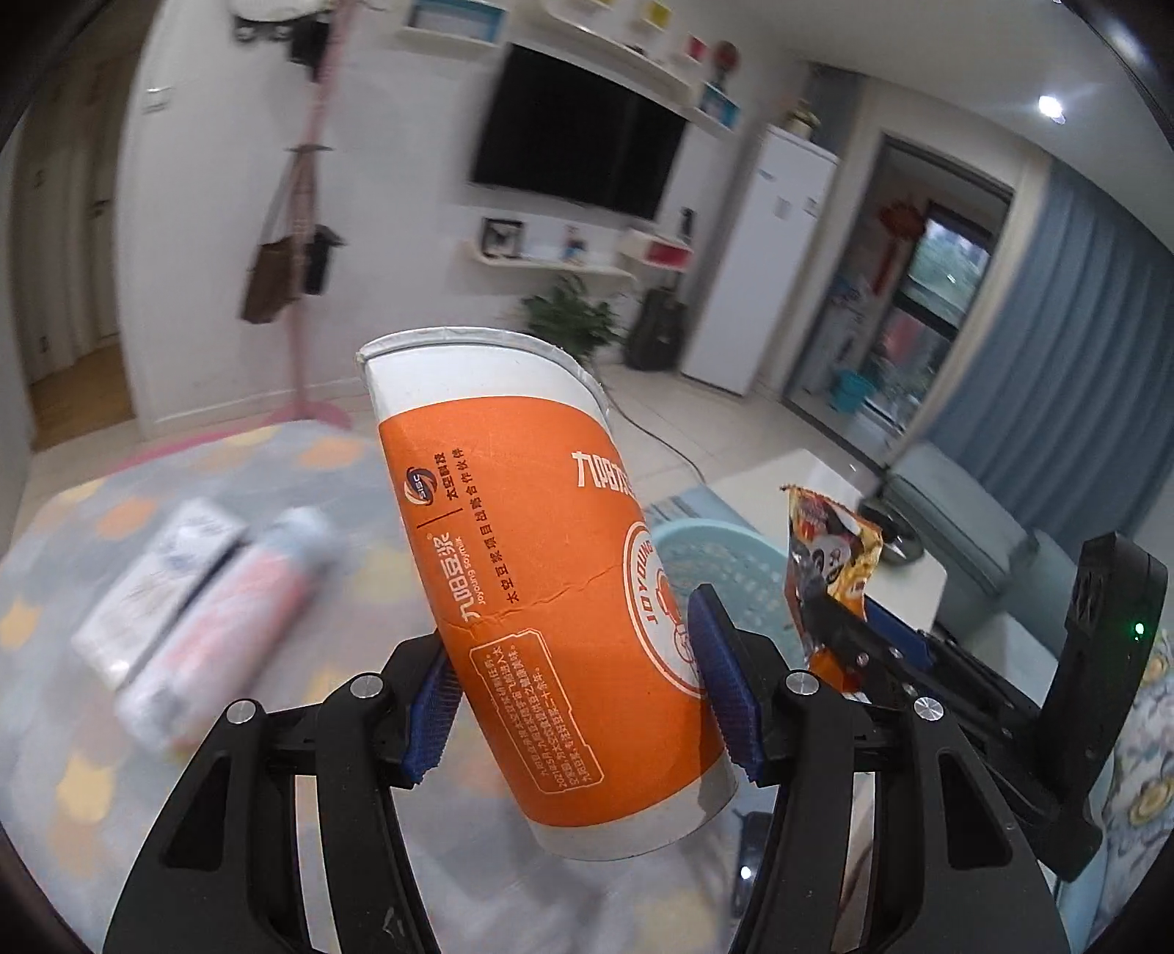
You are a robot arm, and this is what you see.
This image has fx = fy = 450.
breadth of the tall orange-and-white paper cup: 0.052 metres
